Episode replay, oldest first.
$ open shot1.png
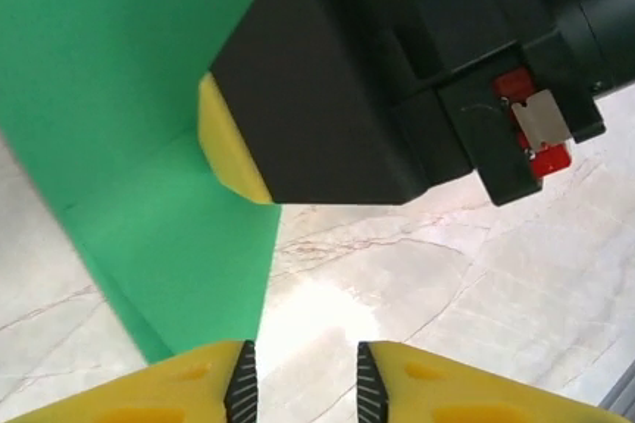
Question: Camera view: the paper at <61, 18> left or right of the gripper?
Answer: left

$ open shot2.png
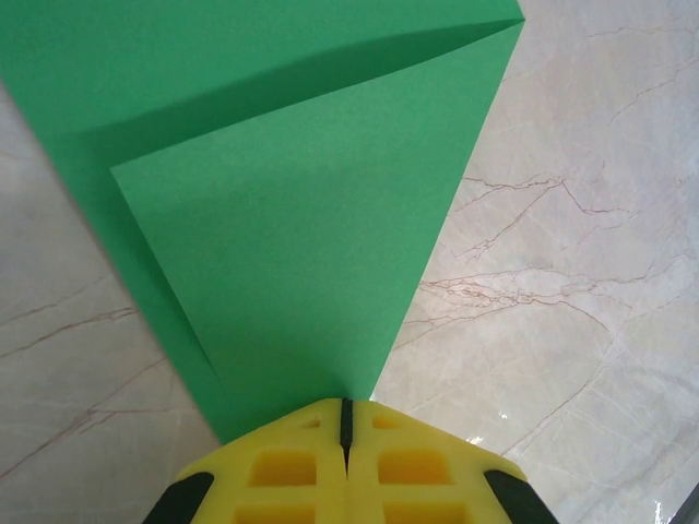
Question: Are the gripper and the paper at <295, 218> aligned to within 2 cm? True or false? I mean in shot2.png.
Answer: false

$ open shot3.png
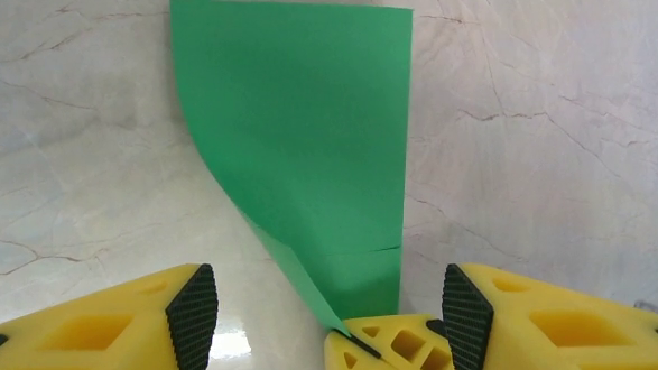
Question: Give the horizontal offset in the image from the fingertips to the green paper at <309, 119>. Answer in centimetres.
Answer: left: 0.7 cm

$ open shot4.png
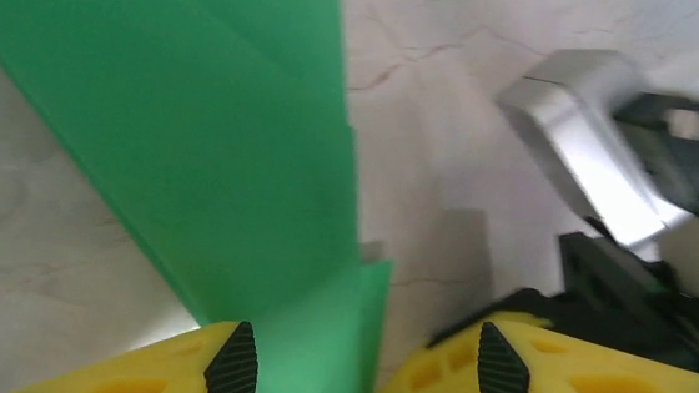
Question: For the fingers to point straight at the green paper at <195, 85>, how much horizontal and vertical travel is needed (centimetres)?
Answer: left: 3.5 cm; up: 4.2 cm

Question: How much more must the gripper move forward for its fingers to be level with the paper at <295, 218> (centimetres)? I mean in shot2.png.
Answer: 1.0 cm

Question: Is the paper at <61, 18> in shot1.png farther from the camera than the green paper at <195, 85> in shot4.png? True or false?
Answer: true

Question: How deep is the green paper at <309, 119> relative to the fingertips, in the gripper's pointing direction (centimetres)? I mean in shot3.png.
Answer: 9.1 cm

